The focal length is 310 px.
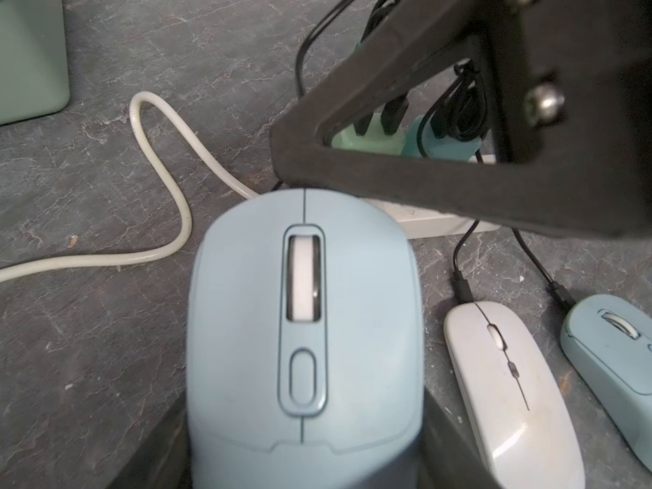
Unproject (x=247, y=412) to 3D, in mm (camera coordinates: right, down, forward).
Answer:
(-17, 33, 67)

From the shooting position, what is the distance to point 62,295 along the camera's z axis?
0.633ft

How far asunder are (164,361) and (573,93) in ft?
0.70

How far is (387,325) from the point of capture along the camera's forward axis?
7.3cm

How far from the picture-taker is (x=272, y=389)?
0.219ft

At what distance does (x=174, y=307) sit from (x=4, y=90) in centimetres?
18.6

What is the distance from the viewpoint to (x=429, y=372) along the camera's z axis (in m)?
0.21

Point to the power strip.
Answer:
(432, 219)

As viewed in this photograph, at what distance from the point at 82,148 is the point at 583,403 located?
0.40 metres

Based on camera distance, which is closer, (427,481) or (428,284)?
(427,481)

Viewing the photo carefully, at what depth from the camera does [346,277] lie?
7.4 centimetres

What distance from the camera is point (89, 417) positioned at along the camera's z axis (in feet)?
0.57

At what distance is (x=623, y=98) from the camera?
52 mm

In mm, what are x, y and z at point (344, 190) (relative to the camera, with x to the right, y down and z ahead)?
(4, -13, 79)

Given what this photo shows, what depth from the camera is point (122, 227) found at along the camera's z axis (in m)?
0.22

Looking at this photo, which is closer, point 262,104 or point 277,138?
point 277,138

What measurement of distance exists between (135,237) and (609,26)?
0.24 m

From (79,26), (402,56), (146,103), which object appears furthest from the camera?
(79,26)
